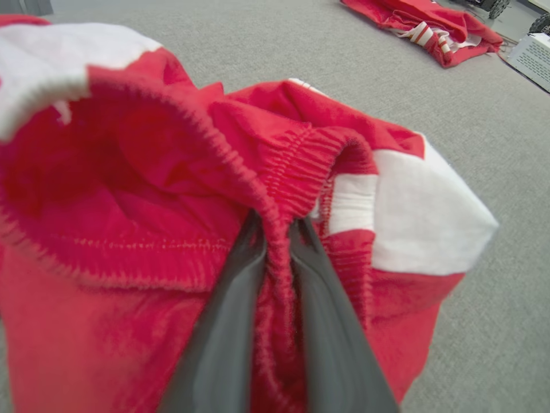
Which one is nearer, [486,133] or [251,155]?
[251,155]

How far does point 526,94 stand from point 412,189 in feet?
1.233

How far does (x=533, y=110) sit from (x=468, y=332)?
30.6 cm

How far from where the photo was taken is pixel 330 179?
0.096m

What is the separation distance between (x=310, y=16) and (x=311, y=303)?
334mm

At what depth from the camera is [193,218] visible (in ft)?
0.341

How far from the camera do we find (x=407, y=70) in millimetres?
268

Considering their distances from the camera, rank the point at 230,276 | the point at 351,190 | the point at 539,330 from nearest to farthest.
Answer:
the point at 230,276 → the point at 351,190 → the point at 539,330

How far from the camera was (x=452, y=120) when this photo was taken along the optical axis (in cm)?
23.4

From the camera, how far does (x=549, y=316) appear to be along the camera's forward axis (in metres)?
0.157

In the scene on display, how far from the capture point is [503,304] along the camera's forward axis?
0.150 m

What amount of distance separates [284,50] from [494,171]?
7.60 inches

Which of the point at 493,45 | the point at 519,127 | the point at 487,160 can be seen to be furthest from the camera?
the point at 493,45

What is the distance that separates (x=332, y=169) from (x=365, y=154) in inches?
0.46

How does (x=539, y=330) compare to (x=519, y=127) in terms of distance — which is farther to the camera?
(x=519, y=127)

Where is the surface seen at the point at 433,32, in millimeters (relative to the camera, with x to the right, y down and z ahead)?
(172, -187, 292)

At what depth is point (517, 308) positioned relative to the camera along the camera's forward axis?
152 millimetres

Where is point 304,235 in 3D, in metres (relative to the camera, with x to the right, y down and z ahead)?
(0.009, 0.009, 0.087)

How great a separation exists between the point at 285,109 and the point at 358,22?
0.285 metres

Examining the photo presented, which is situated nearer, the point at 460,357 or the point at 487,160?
the point at 460,357

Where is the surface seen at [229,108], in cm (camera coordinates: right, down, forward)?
(-1.6, -3.5, 9.9)

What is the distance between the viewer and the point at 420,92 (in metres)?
0.248

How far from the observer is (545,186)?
0.737 feet
